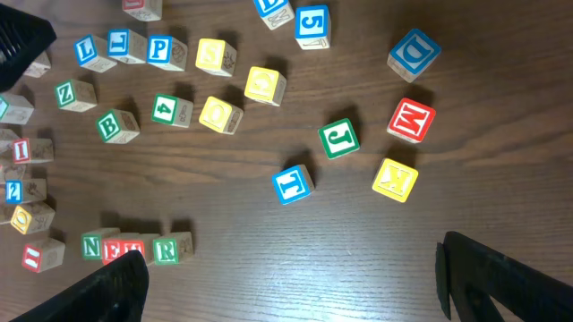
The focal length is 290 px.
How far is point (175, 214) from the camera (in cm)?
34.6
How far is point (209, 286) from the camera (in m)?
0.335
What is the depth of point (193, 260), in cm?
34.0
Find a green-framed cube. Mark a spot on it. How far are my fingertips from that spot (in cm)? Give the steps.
Where the fingertips would meet: at (283, 266), depth ≈ 9.5 cm
Green-framed cube: at (337, 134), depth ≈ 26.4 cm
Forward = object depth − fingertip depth = 26.4 − 9.5 = 16.9 cm
Right of the fingertips ≈ 4.9 cm
Down from the fingertips ≈ -5.8 cm
Distance = √(forward² + right² + down²) = √(16.9² + 4.9² + (-5.8)²) = 18.5 cm
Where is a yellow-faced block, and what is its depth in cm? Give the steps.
Position in the image: (265, 88)
Edges: (247, 81), (283, 90)
Apparent size = √((283 − 247)² + (90 − 81)²) = 37 px
Actual size ≈ 3.7 cm
Distance from the camera = focal length × actual size / apparent size = 290 × 3.7 / 37 = 29.0 cm
